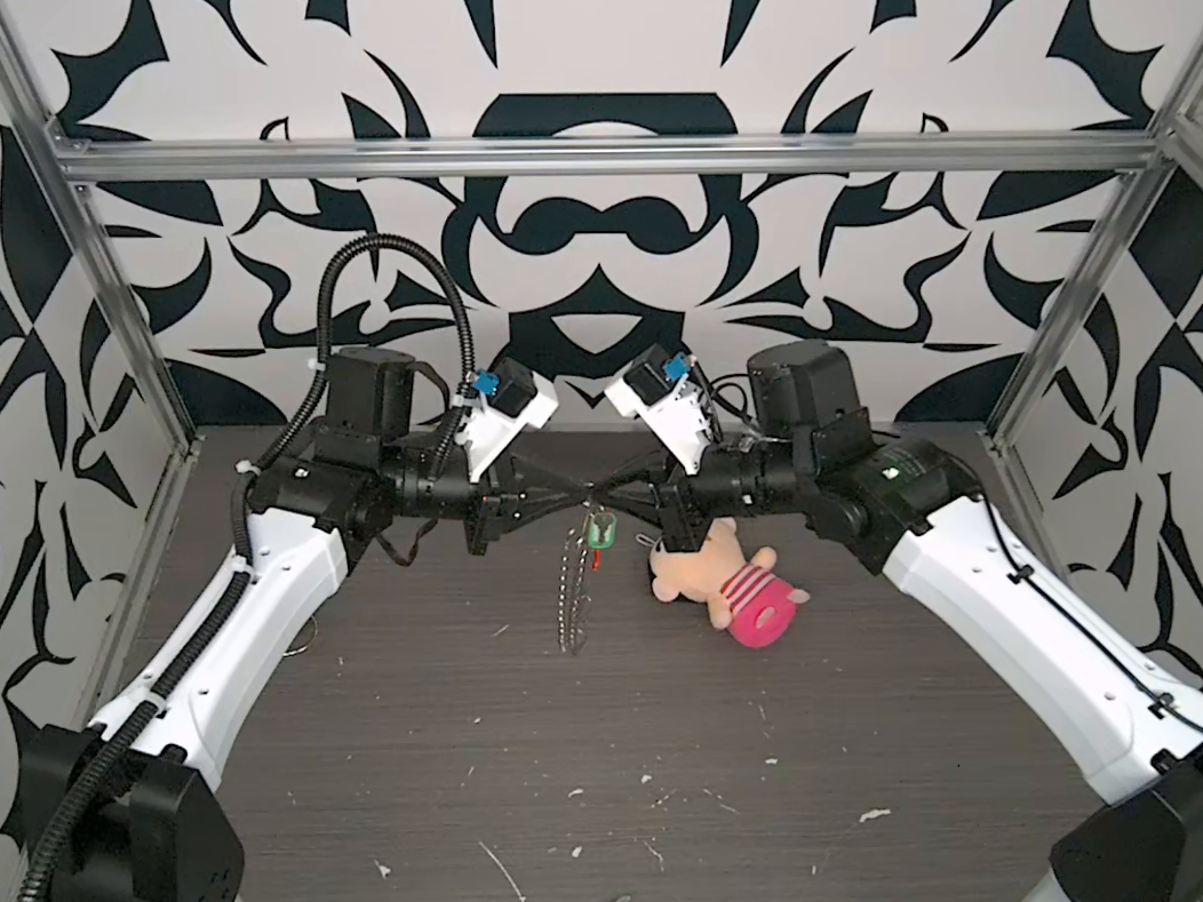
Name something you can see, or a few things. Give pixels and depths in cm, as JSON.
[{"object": "metal keyring with chain", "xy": [573, 558], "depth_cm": 79.1}, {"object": "pink plush doll", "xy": [745, 598], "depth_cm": 98.7}]
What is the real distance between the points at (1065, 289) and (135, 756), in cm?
116.9
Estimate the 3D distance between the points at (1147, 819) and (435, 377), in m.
0.51
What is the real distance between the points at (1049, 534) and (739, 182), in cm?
64.8
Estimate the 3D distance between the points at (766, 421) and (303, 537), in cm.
32.4
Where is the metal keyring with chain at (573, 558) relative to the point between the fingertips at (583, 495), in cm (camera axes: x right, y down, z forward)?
-0.8, 5.6, 5.9
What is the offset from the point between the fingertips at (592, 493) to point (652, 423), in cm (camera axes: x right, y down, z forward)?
4.0, -4.9, -8.7
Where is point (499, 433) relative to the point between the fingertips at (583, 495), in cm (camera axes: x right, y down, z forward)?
-6.7, -4.5, -7.4
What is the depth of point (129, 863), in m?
0.44
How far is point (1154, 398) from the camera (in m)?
0.97
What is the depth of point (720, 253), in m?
1.08
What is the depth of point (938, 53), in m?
0.90
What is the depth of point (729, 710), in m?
0.97
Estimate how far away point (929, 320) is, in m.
1.16
